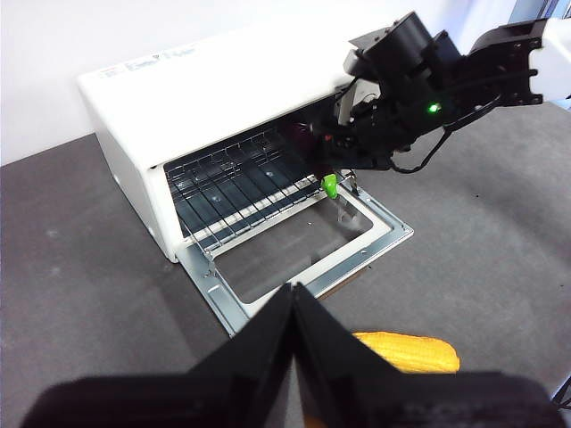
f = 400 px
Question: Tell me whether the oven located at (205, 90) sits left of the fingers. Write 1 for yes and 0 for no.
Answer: 1

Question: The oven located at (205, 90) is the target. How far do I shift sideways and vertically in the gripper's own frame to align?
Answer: It's 0.108m left and 0.039m up.

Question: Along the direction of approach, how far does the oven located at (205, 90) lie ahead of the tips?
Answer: Looks like 0.417m.

